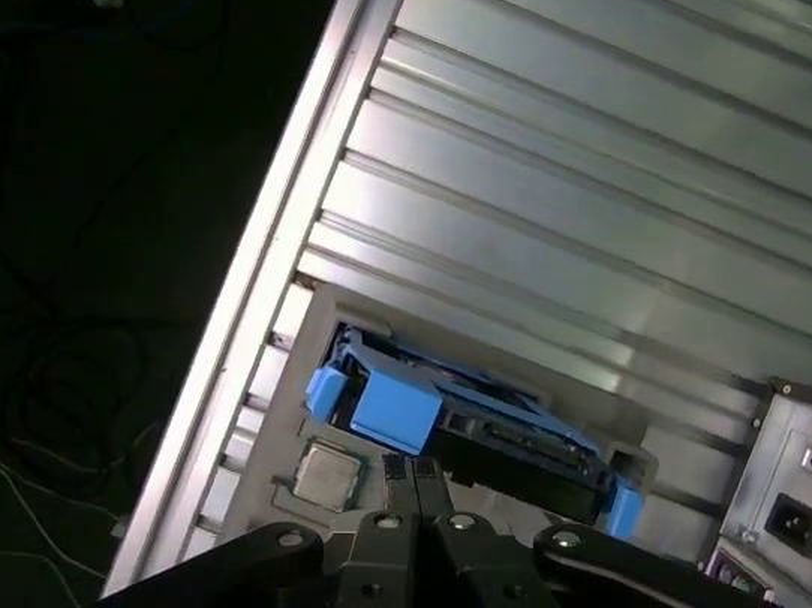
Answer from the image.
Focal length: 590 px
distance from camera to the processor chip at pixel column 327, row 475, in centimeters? 33.7
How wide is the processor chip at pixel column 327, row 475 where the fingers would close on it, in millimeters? 34
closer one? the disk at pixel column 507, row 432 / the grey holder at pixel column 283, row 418 disk
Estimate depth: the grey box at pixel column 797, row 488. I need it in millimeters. 330
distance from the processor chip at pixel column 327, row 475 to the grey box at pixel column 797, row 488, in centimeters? 26.5
